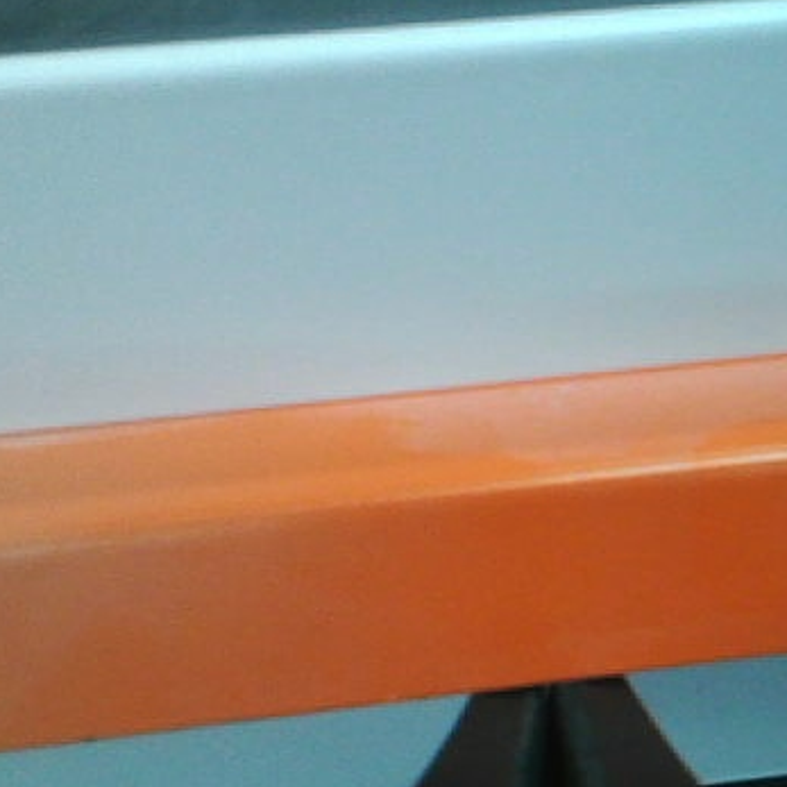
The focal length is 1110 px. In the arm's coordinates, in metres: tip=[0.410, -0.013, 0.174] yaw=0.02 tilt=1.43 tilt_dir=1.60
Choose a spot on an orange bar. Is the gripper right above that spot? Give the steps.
Orange bar: at (73, 584)
Going straight down, the gripper lands at: (548, 704)
Error right in the image ≈ -0.044 m
Error up in the image ≈ -0.003 m
Image right, in the arm's axes = (cos(yaw), sin(yaw)) = (cos(0.02), sin(0.02)) = (1.000, 0.020)
Image up, in the arm's axes = (-sin(yaw), cos(yaw)) = (-0.020, 1.000)
Move = error right × image right + error up × image up = -0.044 × (1.000, 0.020) + (-0.003) × (-0.020, 1.000) = (-0.044, -0.004) m
Goal = tip + move = (0.410, -0.013) + (-0.044, -0.004) = (0.366, -0.017) m
Length of the move = √((-0.044)² + (-0.004)²) = 0.044 m
Lined up (within 0.02 m)? 0.044 ≥ 0.02, so no
